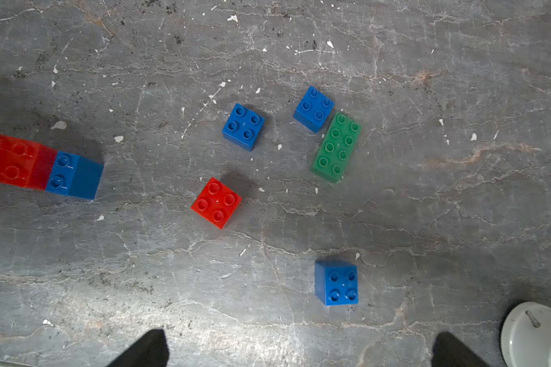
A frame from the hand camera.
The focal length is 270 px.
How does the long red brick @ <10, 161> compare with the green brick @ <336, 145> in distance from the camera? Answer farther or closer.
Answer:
closer
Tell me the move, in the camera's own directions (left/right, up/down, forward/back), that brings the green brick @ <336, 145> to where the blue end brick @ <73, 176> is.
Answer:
21.9 cm left; 3.3 cm down; 6.6 cm back
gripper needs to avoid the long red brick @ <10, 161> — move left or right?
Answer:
right
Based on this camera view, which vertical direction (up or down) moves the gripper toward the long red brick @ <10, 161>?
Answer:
up
